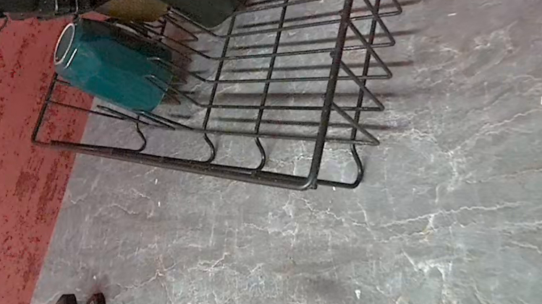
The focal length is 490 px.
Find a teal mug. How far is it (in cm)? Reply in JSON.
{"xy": [113, 63], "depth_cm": 53.8}
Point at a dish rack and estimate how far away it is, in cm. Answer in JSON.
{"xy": [268, 115], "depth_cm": 48.9}
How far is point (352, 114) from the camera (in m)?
0.419
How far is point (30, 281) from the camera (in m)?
0.763
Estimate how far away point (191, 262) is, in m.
0.498
